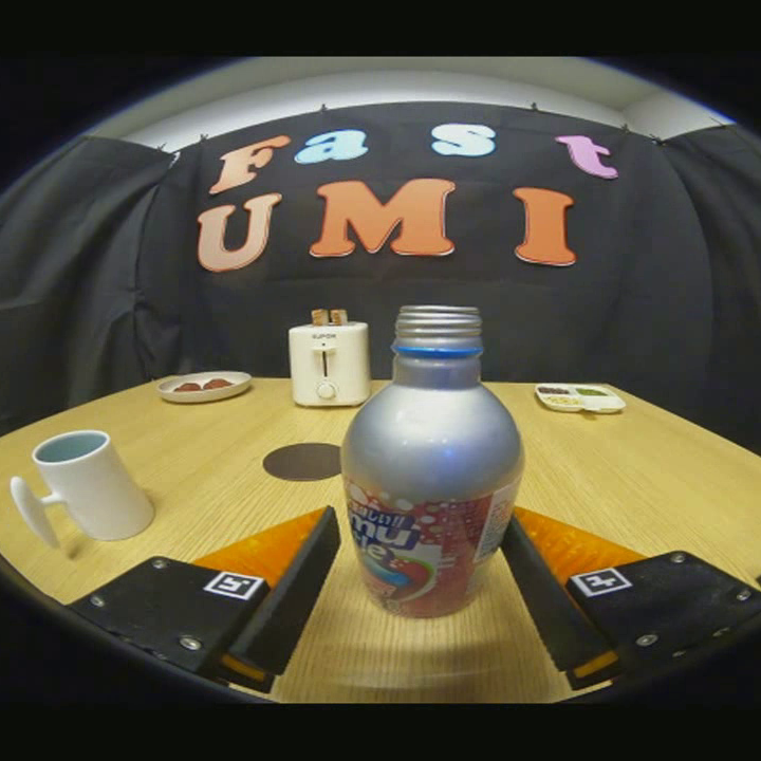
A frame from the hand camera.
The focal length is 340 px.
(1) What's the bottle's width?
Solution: 6.3 cm or so.
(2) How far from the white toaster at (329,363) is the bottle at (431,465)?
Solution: Best guess: 49.4 cm.
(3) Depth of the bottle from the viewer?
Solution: I'd say 10.0 cm.
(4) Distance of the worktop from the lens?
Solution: Roughly 28.2 cm from the viewpoint.
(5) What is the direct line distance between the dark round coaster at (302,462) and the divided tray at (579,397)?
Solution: Estimated: 49.9 cm.
